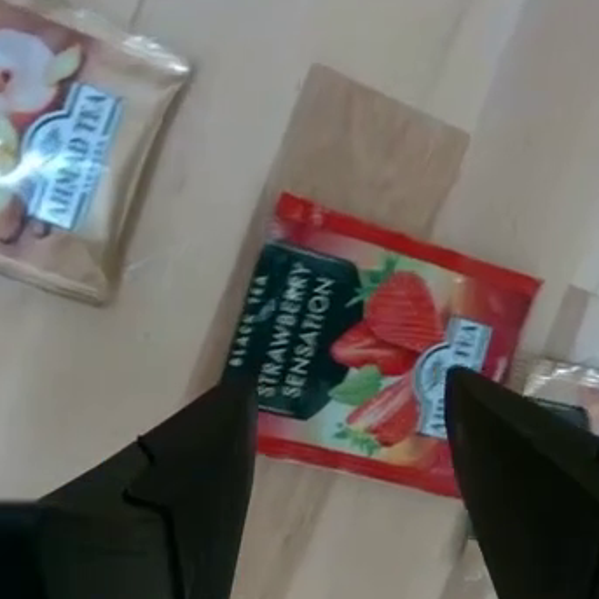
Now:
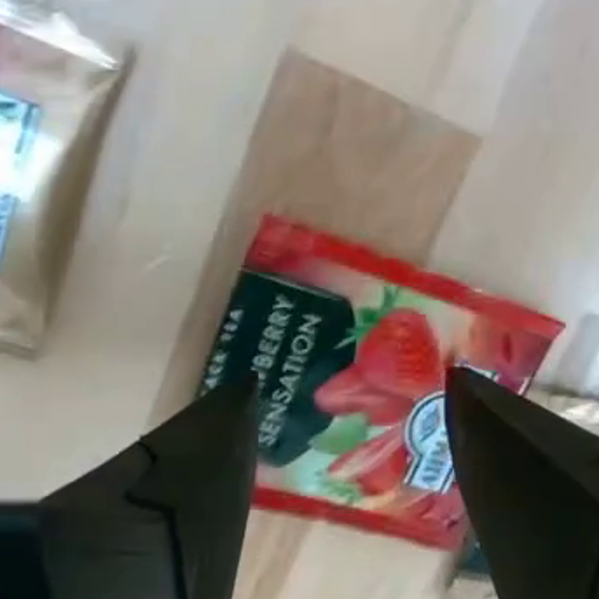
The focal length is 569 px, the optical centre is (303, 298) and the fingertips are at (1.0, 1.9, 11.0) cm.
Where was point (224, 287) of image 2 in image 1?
[254, 254]
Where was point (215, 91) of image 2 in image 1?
[258, 95]
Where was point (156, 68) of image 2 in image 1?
[213, 76]
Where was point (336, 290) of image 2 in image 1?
[344, 256]
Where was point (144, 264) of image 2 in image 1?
[197, 231]
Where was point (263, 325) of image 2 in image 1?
[285, 288]
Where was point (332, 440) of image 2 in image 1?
[350, 391]
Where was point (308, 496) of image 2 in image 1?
[331, 448]
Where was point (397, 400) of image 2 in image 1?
[403, 352]
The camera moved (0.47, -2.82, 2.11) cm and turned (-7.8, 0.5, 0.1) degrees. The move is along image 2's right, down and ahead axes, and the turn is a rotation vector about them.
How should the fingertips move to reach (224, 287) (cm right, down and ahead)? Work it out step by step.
Match in image 1: (254, 254)
Lens distortion: small
Without the rotation = (254, 254) rotated by (7.8, -0.5, -0.1) degrees = (248, 175)
Shift in y = 175 − 287 = -112 px
Pixels from centre = 175 − 298 = -123 px
Depth = (focal length × move down − pixels from centre × move ahead) / shift = (569 × (-2.82) − (-123) × 2.11) / (-112) = (-1604.58 − (-259.53)) / (-112) = -1345.05 / (-112) = 12.0 cm
Right of the camera = (x − centre x) × depth / focal length = (224 − 303) × 12.0 / 569 = -1.7 cm
Down from the camera = (y − centre y) × depth / focal length = (287 − 298) × 12.0 / 569 = -0.2 cm
From the fingertips = (right, down, depth) − fingertips = (-1.7, -0.2, 12.0) − (1.0, 1.9, 11.0) = (-2.7, -2.1, 1.0) cm
Between the fingers? no
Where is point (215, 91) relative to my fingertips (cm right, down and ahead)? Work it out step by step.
Match in image 1: (258, 95)
Lens distortion: small
Without the rotation = (258, 95) rotated by (7.8, -0.5, -0.1) degrees = (250, 3)
Shift in y = 3 − 91 = -88 px
Pixels from centre = 3 − 298 = -295 px
Depth = (focal length × move down − pixels from centre × move ahead) / shift = (569 × (-2.82) − (-295) × 2.11) / (-88) = (-1604.58 − (-622.45)) / (-88) = -982.13 / (-88) = 11.2 cm
Right of the camera = (x − centre x) × depth / focal length = (215 − 303) × 11.2 / 569 = -1.7 cm
Down from the camera = (y − centre y) × depth / focal length = (91 − 298) × 11.2 / 569 = -4.1 cm
From the fingertips = (right, down, depth) − fingertips = (-1.7, -4.1, 11.2) − (1.0, 1.9, 11.0) = (-2.7, -6.0, 0.2) cm
Between the fingers? no
